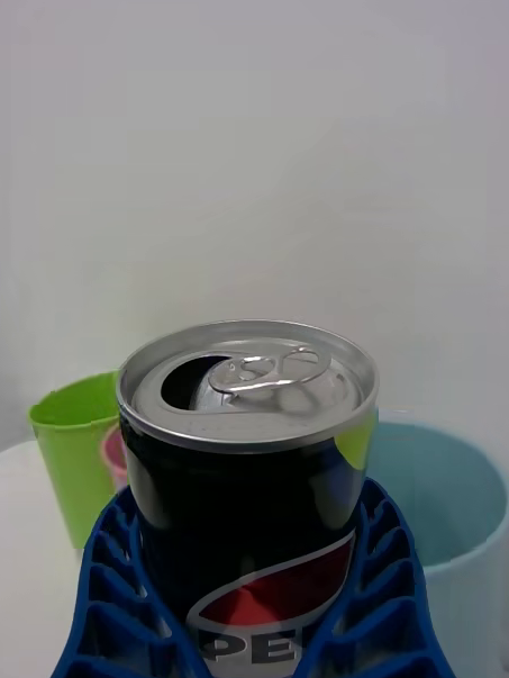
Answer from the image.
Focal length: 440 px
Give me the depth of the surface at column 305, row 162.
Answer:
That's 14 in.
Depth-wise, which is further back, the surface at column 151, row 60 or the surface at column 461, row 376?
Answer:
Looks like the surface at column 151, row 60.
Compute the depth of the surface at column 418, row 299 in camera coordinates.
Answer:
Its depth is about 13 in.
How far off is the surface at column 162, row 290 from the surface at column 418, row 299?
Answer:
It's about 12 in.
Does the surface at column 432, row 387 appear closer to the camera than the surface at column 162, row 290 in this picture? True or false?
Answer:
True
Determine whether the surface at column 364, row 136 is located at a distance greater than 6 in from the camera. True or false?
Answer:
True
